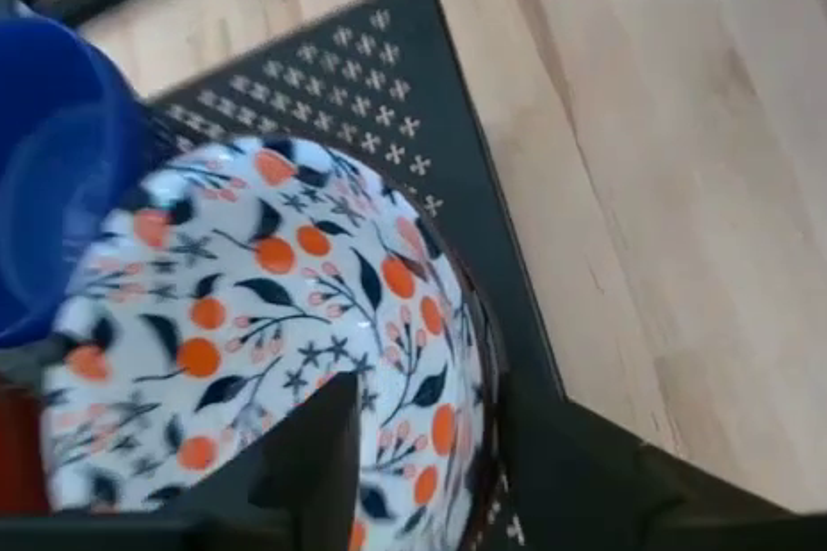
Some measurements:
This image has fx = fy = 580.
Input: If you faced the camera, which of your ears, right or left, would be nearer to the white floral mini bowl at (271, 279)?
Output: right
Input: Should a person facing the camera turn left to look at the white floral mini bowl at (271, 279)?
Output: no
